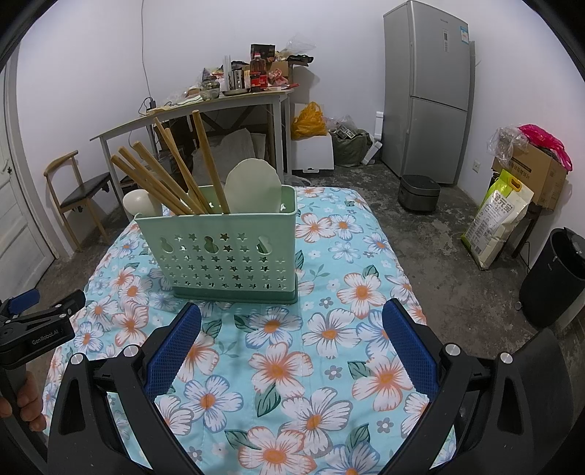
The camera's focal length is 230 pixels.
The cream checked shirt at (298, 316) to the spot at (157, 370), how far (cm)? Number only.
not in the image
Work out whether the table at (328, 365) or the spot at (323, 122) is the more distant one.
spot at (323, 122)
